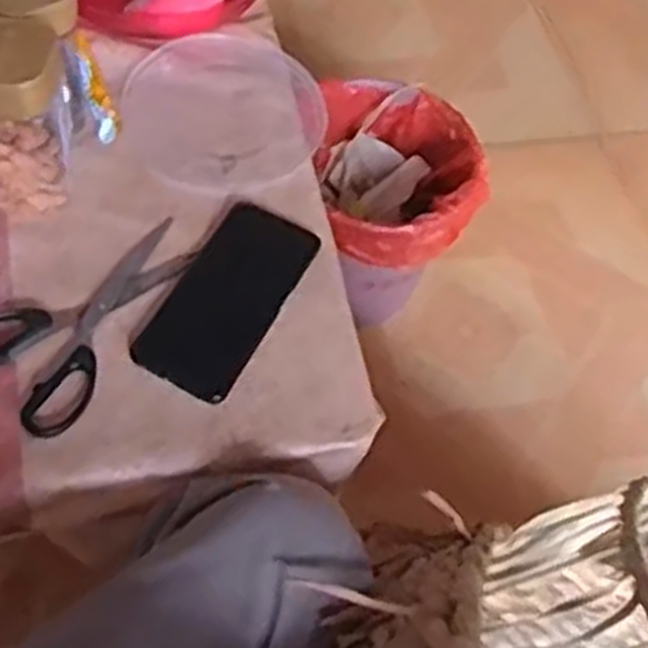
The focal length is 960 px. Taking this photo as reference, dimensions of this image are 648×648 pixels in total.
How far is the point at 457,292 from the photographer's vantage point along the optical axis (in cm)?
132.6

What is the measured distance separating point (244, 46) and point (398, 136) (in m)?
0.369

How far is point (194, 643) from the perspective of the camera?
541 millimetres

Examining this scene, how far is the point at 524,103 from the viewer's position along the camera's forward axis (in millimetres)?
1494

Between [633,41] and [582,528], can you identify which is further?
[633,41]

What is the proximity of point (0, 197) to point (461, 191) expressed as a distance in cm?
52.4

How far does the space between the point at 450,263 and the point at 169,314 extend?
2.360 feet

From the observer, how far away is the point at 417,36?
1.443m

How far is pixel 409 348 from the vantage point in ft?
3.963

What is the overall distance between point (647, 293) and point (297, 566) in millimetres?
846

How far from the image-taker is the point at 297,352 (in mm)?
685

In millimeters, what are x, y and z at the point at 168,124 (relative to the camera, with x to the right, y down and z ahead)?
(-129, -166, 778)

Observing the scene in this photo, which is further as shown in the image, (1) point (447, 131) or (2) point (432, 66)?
(2) point (432, 66)

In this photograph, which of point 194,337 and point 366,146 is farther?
point 366,146

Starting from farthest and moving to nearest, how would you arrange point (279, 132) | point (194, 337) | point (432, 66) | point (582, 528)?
point (432, 66) > point (279, 132) > point (194, 337) > point (582, 528)

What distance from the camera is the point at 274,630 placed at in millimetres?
551

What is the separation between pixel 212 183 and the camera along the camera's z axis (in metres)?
0.753

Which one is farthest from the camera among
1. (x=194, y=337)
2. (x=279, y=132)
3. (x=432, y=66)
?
(x=432, y=66)

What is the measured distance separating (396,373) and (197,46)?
52.5cm

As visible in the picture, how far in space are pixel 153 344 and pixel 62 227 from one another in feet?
0.410

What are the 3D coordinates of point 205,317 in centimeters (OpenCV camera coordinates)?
(-8.6, -0.5, 68.8)

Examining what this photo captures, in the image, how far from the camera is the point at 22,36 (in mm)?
608

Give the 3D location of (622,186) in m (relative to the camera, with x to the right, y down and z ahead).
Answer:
(0.402, -0.189, 1.337)
